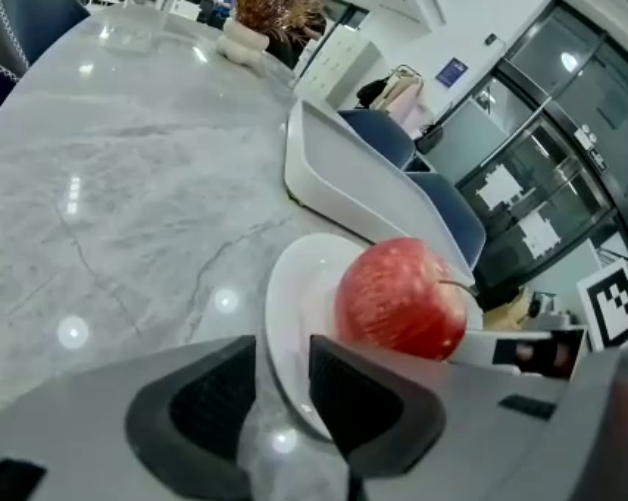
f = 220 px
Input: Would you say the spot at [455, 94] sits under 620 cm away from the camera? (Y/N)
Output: Y
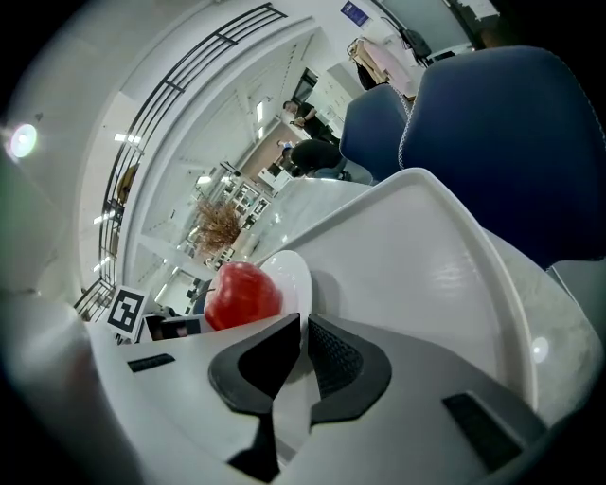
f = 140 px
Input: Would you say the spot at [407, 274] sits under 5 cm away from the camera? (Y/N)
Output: N
